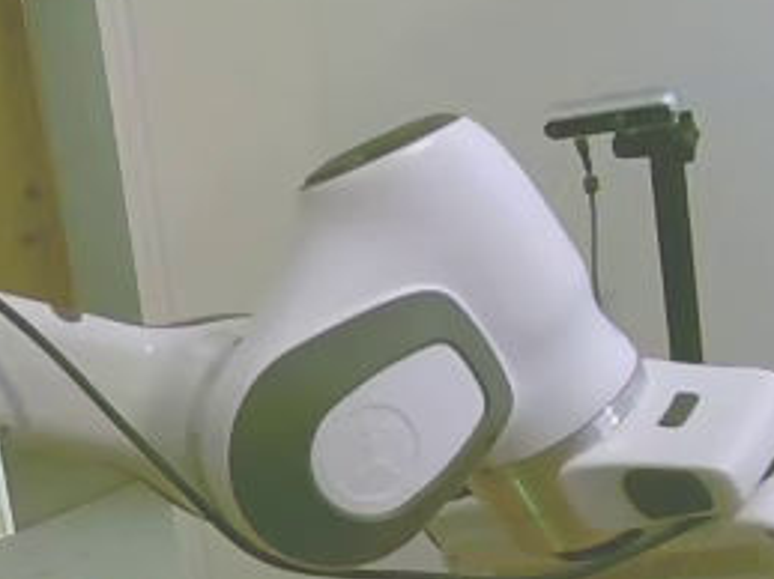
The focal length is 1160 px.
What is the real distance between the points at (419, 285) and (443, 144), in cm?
5.3
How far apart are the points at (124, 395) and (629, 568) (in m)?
0.227
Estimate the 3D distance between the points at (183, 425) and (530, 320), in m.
0.135
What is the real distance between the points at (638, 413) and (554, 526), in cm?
5.5
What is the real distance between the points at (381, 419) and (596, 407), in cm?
9.7
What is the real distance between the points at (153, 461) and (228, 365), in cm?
9.3
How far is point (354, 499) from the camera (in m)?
0.402
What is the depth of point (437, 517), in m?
0.564
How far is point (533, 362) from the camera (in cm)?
43.4
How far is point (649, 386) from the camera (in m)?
0.455
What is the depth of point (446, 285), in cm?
41.9
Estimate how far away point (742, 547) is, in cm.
44.6
